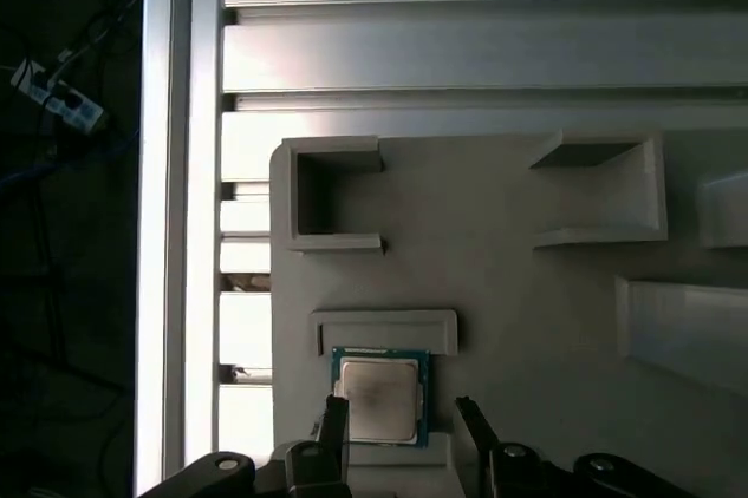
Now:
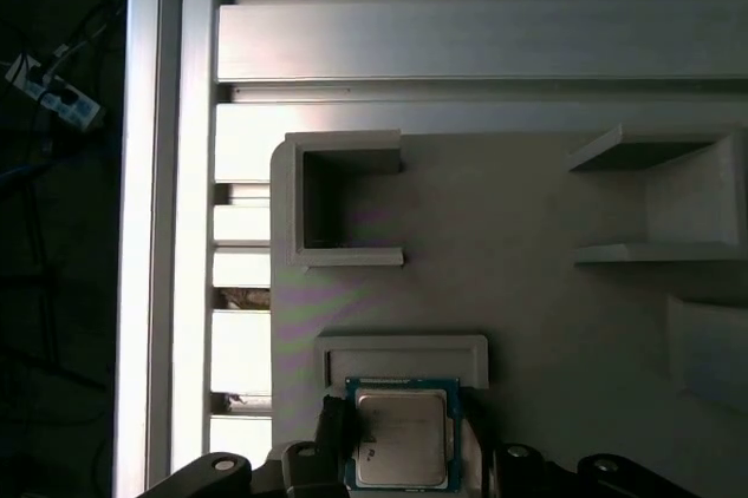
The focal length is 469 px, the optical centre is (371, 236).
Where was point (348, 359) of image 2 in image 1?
[337, 331]
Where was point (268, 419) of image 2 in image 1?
[269, 388]
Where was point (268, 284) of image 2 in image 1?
[269, 269]
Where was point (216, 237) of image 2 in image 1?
[223, 229]
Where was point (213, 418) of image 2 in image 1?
[221, 387]
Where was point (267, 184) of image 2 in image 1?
[267, 182]
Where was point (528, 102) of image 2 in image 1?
[495, 108]
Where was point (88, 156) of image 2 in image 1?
[91, 158]
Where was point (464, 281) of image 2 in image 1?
[439, 264]
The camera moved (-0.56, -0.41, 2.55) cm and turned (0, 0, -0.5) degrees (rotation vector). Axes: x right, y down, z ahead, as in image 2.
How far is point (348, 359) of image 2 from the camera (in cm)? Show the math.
Match in image 1: (337, 331)
Lens distortion: small
Corrected for the turn = (337, 331) rotated by (0, 0, 0.5) degrees = (336, 331)
Shift in y = 331 − 359 = -28 px
Pixels from centre = 331 − 236 = 95 px
Depth = (focal length × move down − pixels from centre × move ahead) / shift = (469 × (-0.41) − 95 × 2.55) / (-28) = (-192.29 − 242.25) / (-28) = -434.54 / (-28) = 15.5 cm
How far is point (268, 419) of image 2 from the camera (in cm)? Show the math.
Match in image 1: (269, 388)
Lens distortion: small
Corrected for the turn = (269, 388) rotated by (0, 0, 0.5) degrees = (268, 387)
Shift in y = 387 − 419 = -32 px
Pixels from centre = 387 − 236 = 151 px
Depth = (focal length × move down − pixels from centre × move ahead) / shift = (469 × (-0.41) − 151 × 2.55) / (-32) = (-192.29 − 385.05) / (-32) = -577.34 / (-32) = 18.0 cm
